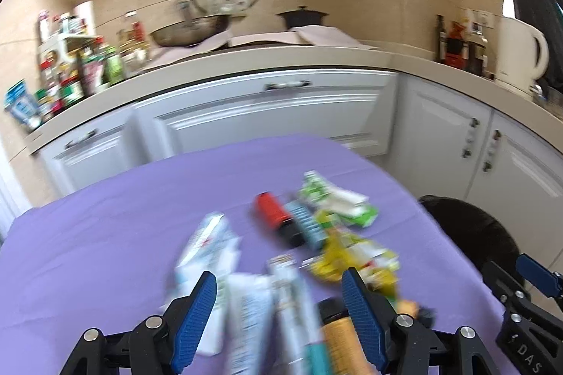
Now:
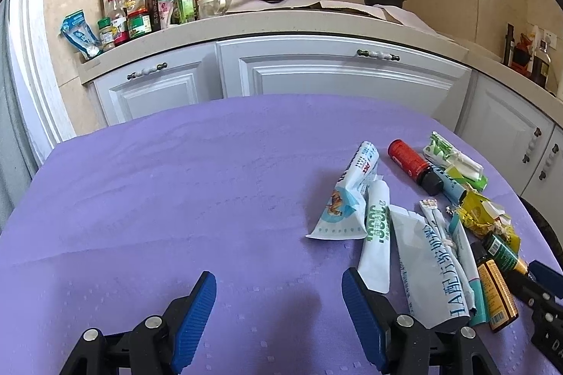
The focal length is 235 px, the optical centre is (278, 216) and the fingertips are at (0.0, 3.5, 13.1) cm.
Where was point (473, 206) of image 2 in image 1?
[335, 256]
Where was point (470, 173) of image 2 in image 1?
[347, 210]
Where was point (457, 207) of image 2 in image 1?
[317, 259]
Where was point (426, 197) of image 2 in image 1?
[285, 251]
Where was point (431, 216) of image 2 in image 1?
[277, 276]
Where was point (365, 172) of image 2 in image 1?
[207, 244]
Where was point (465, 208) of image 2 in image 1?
[327, 259]
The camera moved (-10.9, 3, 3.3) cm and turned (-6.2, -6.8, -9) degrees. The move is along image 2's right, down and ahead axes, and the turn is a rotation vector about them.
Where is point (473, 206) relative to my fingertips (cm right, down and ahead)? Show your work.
In image 1: (335, 256)
Lens distortion: too large to triangulate
Depth by eye: about 15.9 cm
Right of the camera: about 17.8 cm
Down from the camera: about -0.9 cm
Offset = (right, down, depth) - fingertips = (17.8, -0.9, 15.9) - (0.0, 3.5, 13.1) = (17.8, -4.4, 2.8) cm
Between the fingers? no
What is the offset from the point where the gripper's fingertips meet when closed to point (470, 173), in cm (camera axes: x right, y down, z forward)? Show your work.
In image 1: (347, 210)
Lens distortion: too large to triangulate
Depth by eye: about 19.0 cm
Right of the camera: about 21.0 cm
Down from the camera: about -4.7 cm
Offset = (right, down, depth) - fingertips = (21.0, -4.7, 19.0) - (0.0, 3.5, 13.1) = (21.0, -8.2, 5.9) cm
Between the fingers? no
